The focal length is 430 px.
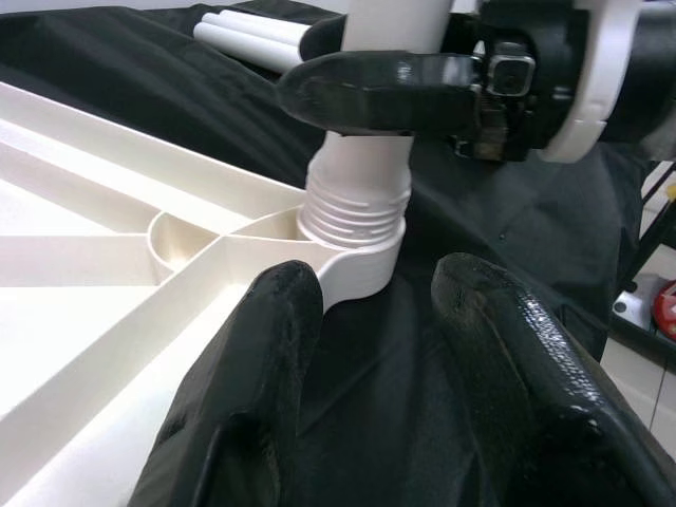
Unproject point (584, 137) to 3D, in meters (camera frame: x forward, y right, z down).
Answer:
(0.142, 0.081, -0.038)

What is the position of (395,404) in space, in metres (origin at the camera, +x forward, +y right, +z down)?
(0.220, 0.027, 0.079)

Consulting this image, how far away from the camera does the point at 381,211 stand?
0.722ft

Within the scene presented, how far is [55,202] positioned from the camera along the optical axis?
0.288 m

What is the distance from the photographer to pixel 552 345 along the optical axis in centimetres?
6.2

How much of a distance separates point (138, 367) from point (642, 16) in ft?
0.733

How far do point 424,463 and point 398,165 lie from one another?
0.144 m

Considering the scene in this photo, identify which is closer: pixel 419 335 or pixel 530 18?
pixel 530 18

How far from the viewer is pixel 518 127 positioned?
0.146 metres

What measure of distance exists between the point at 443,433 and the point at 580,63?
0.172 meters

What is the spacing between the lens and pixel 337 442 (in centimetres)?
20.6

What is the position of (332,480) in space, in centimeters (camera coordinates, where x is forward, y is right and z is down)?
(19.4, -0.5, 10.5)

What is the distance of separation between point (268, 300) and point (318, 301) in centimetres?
2.0

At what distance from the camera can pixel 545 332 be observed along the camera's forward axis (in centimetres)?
6.5

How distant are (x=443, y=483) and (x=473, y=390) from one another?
0.148 m

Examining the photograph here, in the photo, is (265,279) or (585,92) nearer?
(265,279)

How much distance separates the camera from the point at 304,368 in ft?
0.265

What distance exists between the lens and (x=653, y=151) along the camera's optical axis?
15.2cm

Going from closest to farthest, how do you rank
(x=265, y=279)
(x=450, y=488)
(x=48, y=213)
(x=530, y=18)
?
(x=265, y=279) → (x=530, y=18) → (x=450, y=488) → (x=48, y=213)

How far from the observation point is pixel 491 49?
0.133 meters

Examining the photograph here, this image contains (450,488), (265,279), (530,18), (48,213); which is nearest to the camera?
(265,279)

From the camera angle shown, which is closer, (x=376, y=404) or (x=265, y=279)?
(x=265, y=279)

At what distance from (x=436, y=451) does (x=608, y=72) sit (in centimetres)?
17.4
